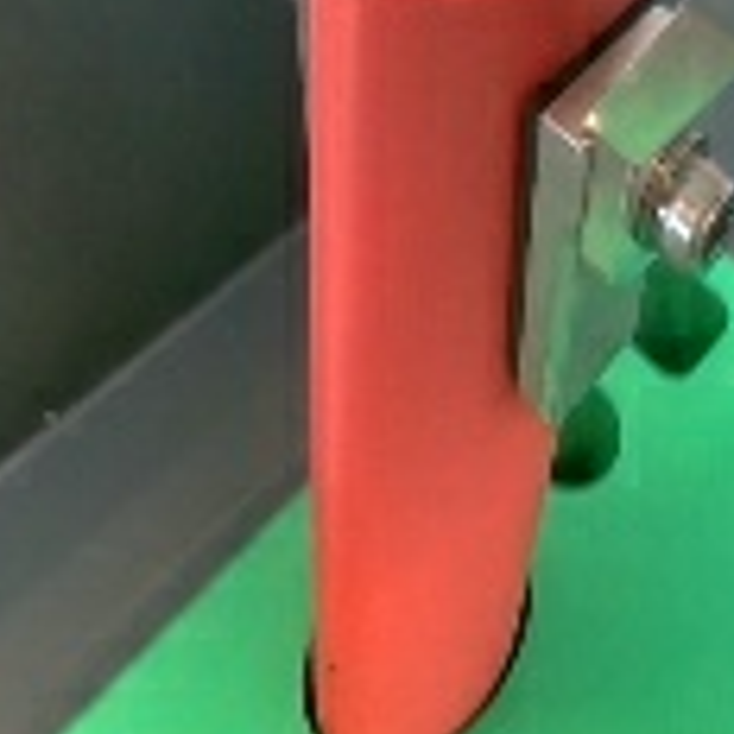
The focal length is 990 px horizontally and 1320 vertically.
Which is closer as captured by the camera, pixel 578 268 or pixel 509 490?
pixel 578 268

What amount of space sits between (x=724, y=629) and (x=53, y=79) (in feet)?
0.67

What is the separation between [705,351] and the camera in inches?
10.31

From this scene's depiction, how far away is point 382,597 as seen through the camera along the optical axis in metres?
0.17

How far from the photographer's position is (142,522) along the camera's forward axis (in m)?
0.28

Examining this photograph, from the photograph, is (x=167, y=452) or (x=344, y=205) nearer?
(x=344, y=205)

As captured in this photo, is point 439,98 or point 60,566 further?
point 60,566

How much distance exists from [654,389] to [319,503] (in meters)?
0.11

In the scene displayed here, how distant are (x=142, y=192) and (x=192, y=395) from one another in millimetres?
48

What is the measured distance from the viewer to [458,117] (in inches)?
4.41

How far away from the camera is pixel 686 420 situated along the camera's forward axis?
0.23m

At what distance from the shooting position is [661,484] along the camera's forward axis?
0.735 ft

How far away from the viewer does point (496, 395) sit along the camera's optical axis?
0.14m

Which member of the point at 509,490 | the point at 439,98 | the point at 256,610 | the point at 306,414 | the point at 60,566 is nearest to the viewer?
the point at 439,98

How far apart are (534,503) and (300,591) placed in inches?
2.61

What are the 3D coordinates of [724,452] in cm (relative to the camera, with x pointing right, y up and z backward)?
(8.4, -1.5, -22.7)

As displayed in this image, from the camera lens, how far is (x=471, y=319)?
13.0 cm

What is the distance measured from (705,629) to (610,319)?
95 mm

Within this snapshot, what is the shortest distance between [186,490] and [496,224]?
0.18 metres

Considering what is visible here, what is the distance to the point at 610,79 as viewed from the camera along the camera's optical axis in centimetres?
10.9

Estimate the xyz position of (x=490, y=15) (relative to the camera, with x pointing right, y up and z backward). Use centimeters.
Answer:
(1.3, 2.8, -10.5)

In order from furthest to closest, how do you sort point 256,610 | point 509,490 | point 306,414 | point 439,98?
1. point 306,414
2. point 256,610
3. point 509,490
4. point 439,98

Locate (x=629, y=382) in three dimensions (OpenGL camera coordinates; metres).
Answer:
(0.064, -0.003, -0.237)
